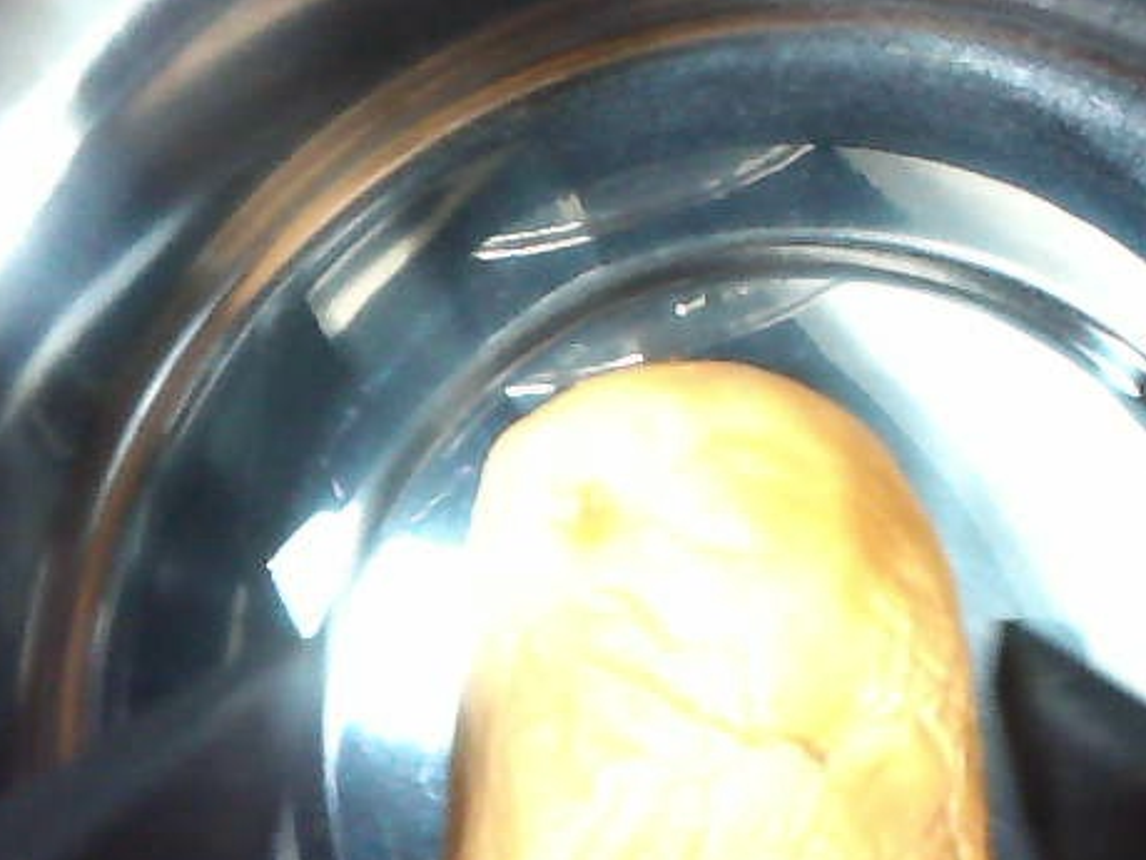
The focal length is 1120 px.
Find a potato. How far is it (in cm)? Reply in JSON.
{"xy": [721, 778], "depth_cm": 8.8}
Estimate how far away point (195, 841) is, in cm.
9.4
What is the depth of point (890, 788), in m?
0.089
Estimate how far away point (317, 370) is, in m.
0.145
